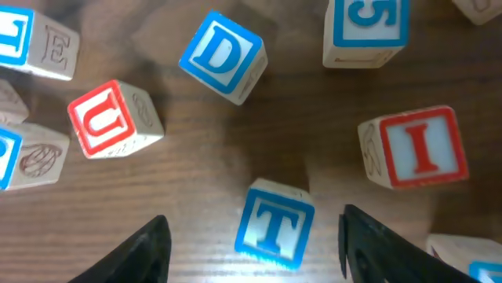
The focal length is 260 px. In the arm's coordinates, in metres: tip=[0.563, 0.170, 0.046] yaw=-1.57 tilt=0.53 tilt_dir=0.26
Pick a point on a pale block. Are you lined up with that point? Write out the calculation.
Pale block: at (223, 60)
Spot straight below the gripper: (254, 222)
Gap right in the picture ≈ -0.014 m
Gap up in the picture ≈ 0.073 m
Picture right, in the arm's axes = (cos(yaw), sin(yaw)) = (cos(-1.57), sin(-1.57)) = (0.001, -1.000)
Picture up, in the arm's axes = (-sin(yaw), cos(yaw)) = (1.000, 0.001)
Move = gap right × picture right + gap up × picture up = -0.014 × (0.001, -1.000) + 0.073 × (1.000, 0.001) = (0.073, 0.014) m
New position = tip + move = (0.563, 0.170) + (0.073, 0.014) = (0.636, 0.184) m
Length of the move = √(0.073² + 0.014²) = 0.074 m
Lined up (within 0.02 m)? 0.074 ≥ 0.02, so no
